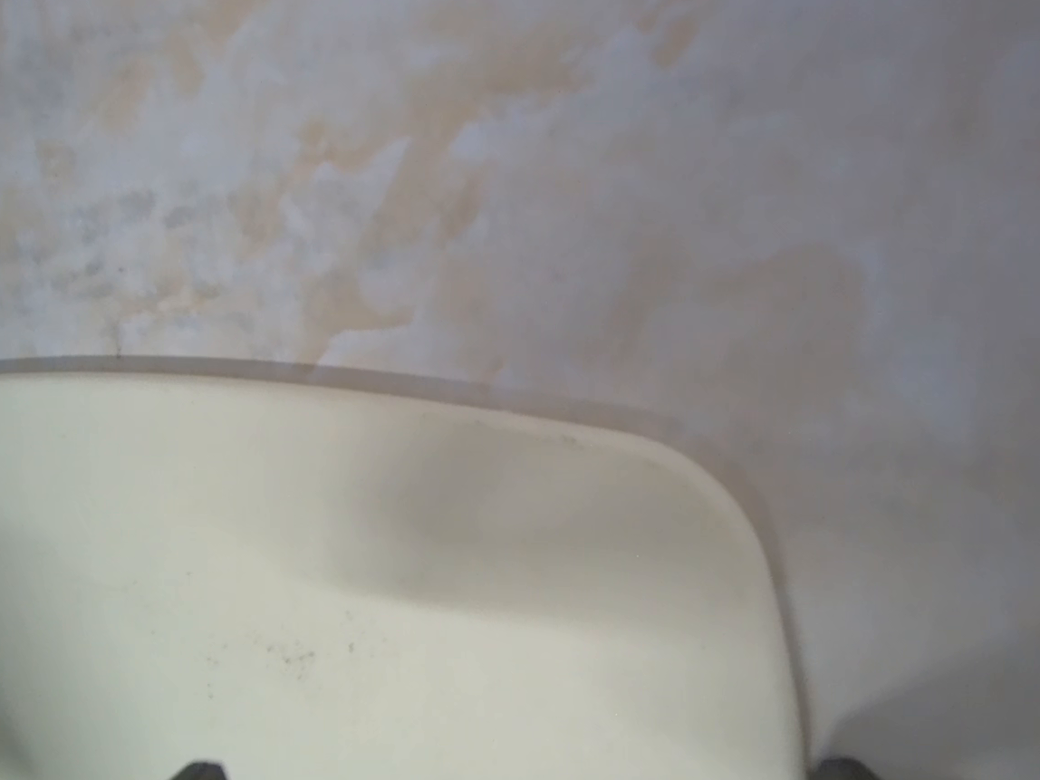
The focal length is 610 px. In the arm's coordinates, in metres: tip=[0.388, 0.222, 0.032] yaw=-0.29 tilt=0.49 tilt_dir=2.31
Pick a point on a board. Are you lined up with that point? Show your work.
Board: pixel (409, 599)
Where the gripper would land: (551, 703)
Error right in the image: about -0.028 m
Error up in the image: about 0.013 m
Image right, in the arm's axes = (cos(yaw), sin(yaw)) = (cos(-0.29), sin(-0.29)) = (0.958, -0.286)
Image up, in the arm's axes = (-sin(yaw), cos(yaw)) = (0.286, 0.958)
Move = error right * image right + error up * image up = -0.028 * (0.958, -0.286) + 0.013 * (0.286, 0.958) = (-0.023, 0.020) m
Target = tip + move = (0.388, 0.222) + (-0.023, 0.020) = (0.365, 0.242) m
Distance to move = sqrt((-0.023)^2 + 0.020^2) = 0.030 m
Lined up (within 0.02 m)? 0.030 >= 0.02, so no
